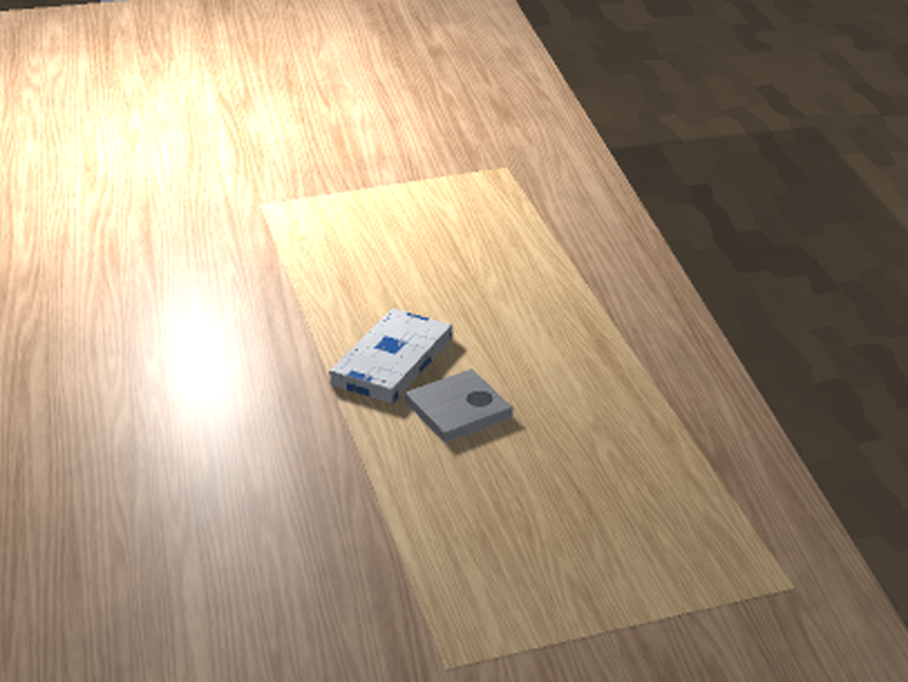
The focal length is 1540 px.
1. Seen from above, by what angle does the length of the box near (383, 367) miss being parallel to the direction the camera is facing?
28°
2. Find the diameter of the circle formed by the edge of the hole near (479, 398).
2.1 centimetres
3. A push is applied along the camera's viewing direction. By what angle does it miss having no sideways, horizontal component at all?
56°
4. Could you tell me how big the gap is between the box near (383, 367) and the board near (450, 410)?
0.8 centimetres
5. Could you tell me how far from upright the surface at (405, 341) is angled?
90°
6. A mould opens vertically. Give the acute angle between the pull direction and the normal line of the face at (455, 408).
1°
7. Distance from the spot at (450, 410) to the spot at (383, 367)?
7.4 centimetres
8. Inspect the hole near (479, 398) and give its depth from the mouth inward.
0.8 centimetres
